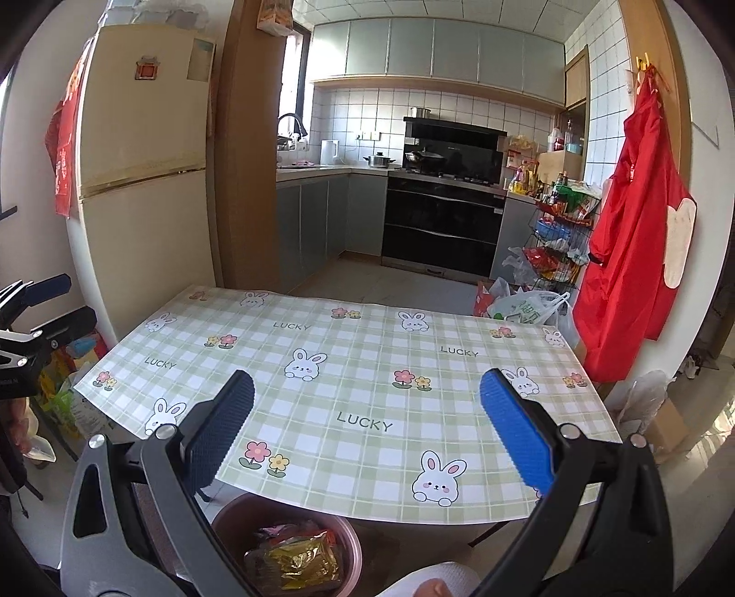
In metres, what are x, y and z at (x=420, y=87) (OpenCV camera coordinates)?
(0.467, -1.868, 2.019)

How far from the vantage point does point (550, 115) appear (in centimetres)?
180.3

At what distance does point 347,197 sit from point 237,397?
7.459 ft

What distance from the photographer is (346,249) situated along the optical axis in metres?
2.430

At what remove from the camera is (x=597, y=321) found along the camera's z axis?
2.557 feet

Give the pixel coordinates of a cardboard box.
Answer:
(665, 427)

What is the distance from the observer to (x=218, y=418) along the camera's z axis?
0.083 meters

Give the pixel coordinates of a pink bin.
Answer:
(229, 519)

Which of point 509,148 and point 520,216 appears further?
point 509,148

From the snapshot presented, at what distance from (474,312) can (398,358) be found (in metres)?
1.303

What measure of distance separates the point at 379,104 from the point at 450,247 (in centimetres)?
156.0

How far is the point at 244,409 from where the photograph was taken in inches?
4.07

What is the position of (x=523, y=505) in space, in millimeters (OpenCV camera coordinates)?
(235, 321, 289)

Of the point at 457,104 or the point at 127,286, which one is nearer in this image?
the point at 127,286

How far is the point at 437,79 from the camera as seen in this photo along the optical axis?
1.769m

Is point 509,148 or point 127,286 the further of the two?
point 509,148

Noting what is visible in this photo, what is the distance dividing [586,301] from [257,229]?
1363 mm

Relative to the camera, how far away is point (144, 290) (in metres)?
0.664

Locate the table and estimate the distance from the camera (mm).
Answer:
(367, 391), 515 mm

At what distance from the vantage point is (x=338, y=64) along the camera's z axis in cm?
191.0
